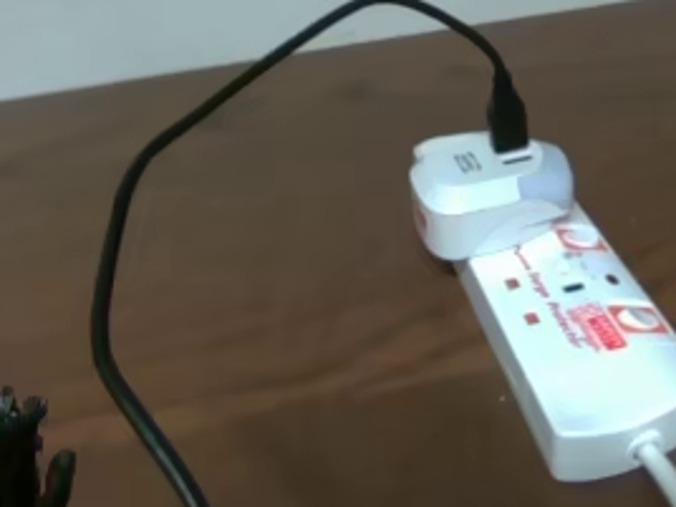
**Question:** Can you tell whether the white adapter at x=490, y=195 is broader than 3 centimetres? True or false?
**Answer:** True.

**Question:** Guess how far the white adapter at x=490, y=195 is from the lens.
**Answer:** 34.1 centimetres.

